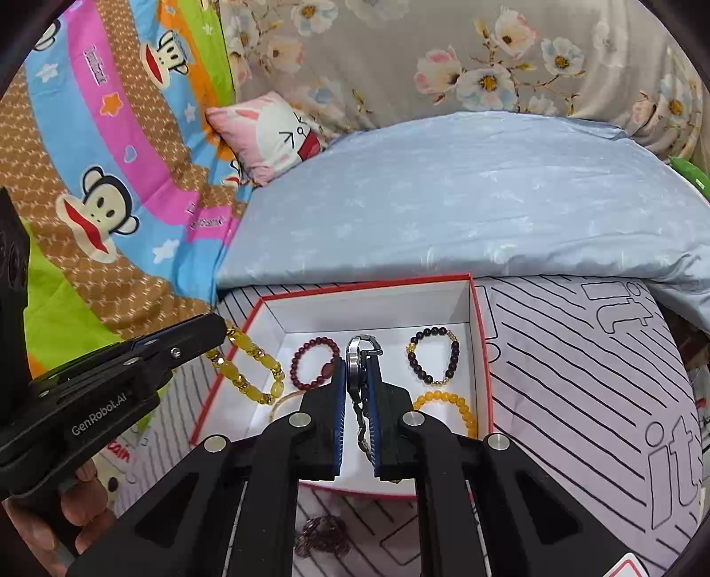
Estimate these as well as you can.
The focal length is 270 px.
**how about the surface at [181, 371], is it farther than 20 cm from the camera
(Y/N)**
Y

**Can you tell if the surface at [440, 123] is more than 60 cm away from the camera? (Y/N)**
Y

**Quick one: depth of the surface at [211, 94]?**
62.9 cm

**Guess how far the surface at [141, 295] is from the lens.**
37.8 cm

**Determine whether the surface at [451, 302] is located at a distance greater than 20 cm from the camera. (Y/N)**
Y

